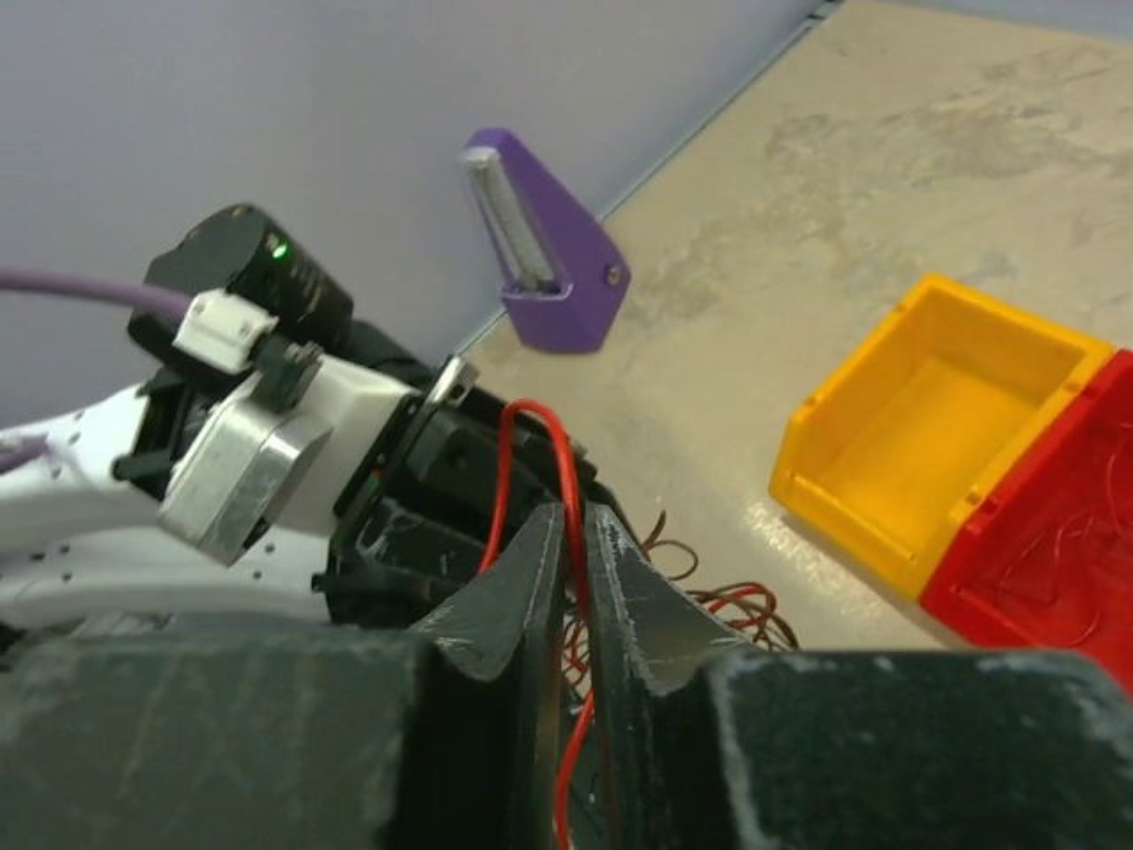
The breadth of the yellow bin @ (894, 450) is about 11.6cm.
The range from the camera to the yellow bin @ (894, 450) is 49.3cm.
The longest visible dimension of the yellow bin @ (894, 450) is 18.2cm.
